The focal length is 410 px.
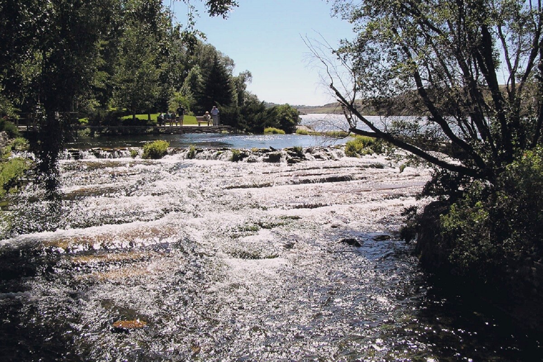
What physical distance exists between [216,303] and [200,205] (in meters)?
6.61

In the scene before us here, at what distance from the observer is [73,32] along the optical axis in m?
8.68

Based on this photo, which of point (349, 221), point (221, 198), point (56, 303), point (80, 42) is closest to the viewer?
point (56, 303)

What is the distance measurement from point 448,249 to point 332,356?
3500 millimetres

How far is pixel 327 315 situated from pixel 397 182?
37.8 ft

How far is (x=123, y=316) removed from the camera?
21.1 ft

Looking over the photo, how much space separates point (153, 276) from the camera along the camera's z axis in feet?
26.1

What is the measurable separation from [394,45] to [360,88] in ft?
4.16

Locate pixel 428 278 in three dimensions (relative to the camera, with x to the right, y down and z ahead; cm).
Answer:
(304, 190, 798)

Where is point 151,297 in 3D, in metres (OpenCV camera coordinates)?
(-2.05, 2.00, 7.07)

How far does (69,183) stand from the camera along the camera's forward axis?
16.2 m

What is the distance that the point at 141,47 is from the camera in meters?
39.6

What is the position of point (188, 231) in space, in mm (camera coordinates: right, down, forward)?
(-2149, 1294, 10680)

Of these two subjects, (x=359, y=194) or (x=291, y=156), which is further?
(x=291, y=156)

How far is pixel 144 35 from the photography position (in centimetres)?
1076

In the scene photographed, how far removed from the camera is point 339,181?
678 inches

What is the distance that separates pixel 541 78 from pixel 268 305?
709 cm

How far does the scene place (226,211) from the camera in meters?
12.6

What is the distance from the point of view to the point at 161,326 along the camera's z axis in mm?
6211

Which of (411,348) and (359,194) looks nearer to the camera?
(411,348)

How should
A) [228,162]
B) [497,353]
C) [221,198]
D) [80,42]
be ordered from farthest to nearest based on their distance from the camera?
[228,162]
[221,198]
[80,42]
[497,353]

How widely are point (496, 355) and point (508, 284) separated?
4.41 feet

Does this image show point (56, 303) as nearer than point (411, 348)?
No
